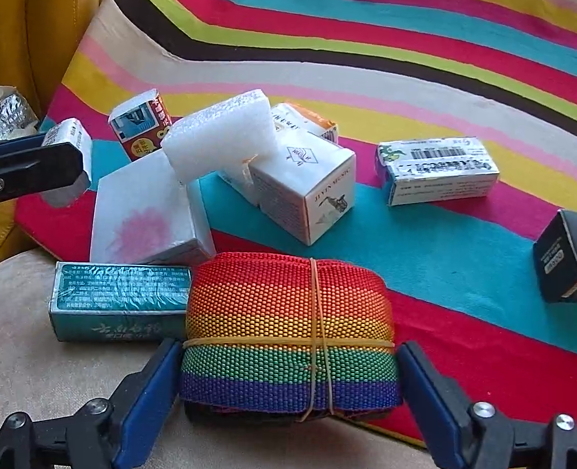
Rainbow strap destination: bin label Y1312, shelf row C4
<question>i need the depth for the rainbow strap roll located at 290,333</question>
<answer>I'd estimate 90 mm.</answer>
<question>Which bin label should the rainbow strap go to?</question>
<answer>The rainbow strap should go to the bin labelled Y1312.</answer>
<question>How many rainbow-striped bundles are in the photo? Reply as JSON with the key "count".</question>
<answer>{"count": 1}</answer>
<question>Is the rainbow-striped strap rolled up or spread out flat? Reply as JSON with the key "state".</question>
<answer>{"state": "rolled up"}</answer>
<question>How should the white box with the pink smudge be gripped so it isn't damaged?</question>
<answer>Gently, without crushing its sides</answer>
